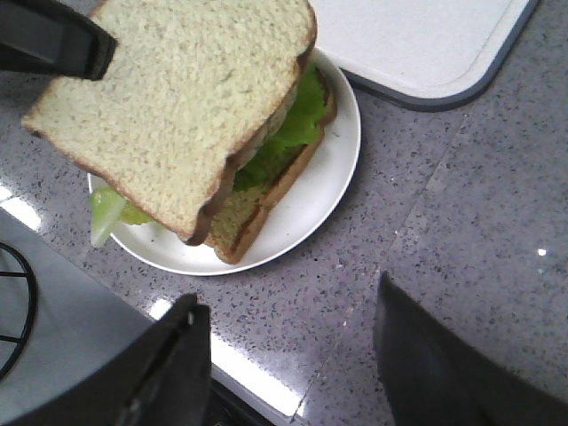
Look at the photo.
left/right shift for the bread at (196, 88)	1.8 inches to the left
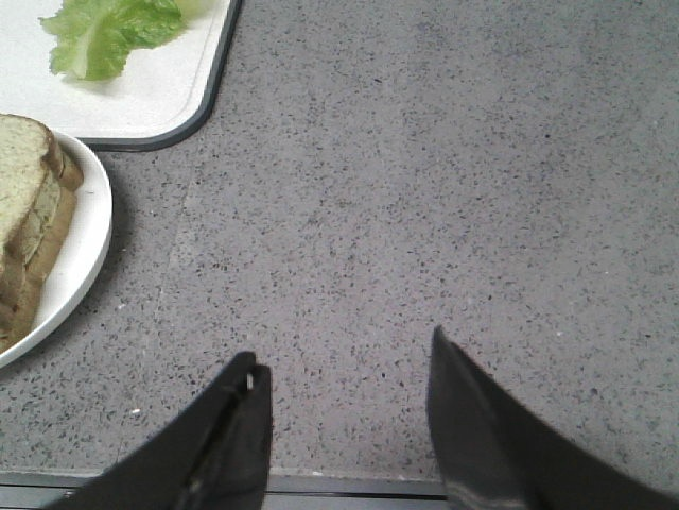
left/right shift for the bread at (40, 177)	6.8 inches to the left
